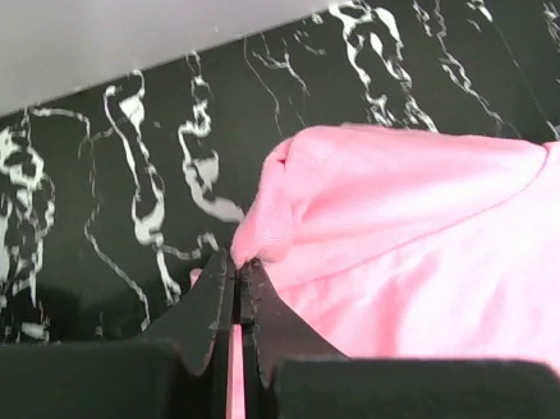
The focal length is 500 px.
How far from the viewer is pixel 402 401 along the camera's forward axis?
0.033 meters

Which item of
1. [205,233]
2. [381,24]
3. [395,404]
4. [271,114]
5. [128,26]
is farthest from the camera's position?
[381,24]

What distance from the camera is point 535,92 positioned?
1.093 feet

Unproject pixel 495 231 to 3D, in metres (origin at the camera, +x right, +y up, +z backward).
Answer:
(0.135, -0.014, -0.323)

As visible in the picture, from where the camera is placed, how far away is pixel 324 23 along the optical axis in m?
0.333

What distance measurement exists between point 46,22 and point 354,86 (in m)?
0.185

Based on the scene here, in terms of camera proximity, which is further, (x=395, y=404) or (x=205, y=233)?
(x=205, y=233)

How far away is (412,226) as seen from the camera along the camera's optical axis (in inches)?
12.25

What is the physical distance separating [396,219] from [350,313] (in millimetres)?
63

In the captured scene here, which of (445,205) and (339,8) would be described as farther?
(339,8)

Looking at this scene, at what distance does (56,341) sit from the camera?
0.274 m

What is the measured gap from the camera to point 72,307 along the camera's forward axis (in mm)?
278

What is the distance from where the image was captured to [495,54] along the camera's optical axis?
33.7 centimetres

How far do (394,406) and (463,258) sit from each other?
0.996ft

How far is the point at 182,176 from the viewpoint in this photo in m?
0.301

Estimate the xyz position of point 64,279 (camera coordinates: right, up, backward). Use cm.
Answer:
(-12.5, -4.0, -28.1)

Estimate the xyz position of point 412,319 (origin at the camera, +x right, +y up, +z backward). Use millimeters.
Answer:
(78, -66, -301)

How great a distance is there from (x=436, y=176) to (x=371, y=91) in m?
0.068

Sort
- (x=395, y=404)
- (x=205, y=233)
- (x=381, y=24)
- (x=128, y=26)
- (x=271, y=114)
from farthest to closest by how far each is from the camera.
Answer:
1. (x=381, y=24)
2. (x=271, y=114)
3. (x=205, y=233)
4. (x=128, y=26)
5. (x=395, y=404)

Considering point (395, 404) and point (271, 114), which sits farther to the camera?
point (271, 114)

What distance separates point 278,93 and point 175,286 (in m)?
0.136

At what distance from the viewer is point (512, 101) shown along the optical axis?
330mm

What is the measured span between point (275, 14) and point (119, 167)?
0.138 meters
